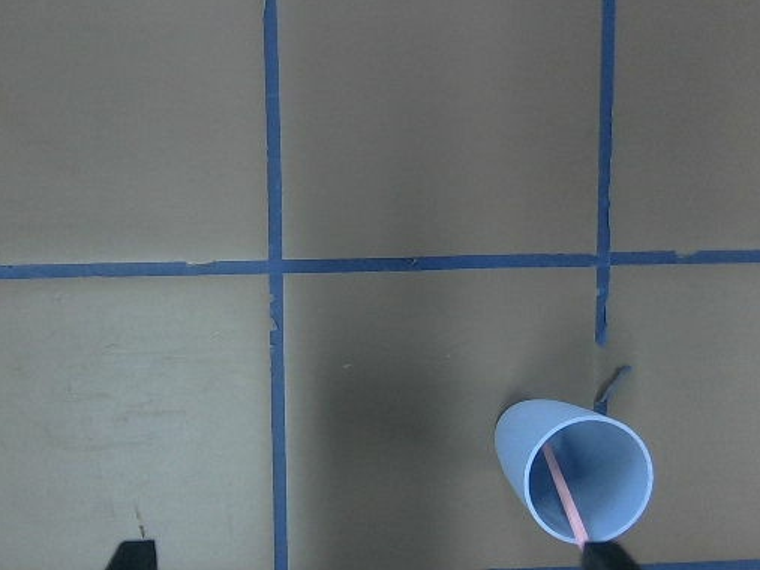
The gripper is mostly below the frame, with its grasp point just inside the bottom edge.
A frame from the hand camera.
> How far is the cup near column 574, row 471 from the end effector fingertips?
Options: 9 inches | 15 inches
15 inches
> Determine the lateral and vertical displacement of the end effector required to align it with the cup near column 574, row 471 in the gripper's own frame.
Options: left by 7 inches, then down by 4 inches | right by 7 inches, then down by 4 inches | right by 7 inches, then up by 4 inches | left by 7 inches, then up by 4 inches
right by 7 inches, then down by 4 inches
